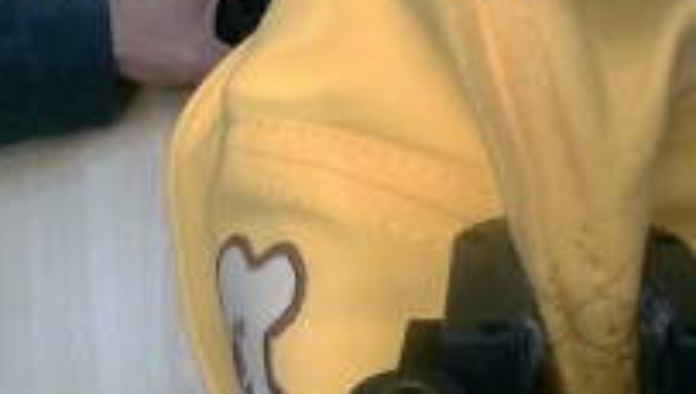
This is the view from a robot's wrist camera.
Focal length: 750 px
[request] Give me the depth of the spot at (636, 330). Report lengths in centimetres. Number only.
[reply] 8.4
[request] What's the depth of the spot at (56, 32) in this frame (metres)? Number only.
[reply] 0.456
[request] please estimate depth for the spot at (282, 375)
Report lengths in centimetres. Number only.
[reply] 12.7
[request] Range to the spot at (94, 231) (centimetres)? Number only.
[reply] 47.3
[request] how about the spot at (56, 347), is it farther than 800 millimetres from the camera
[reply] no
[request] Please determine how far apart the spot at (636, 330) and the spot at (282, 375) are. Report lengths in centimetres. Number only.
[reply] 6.3
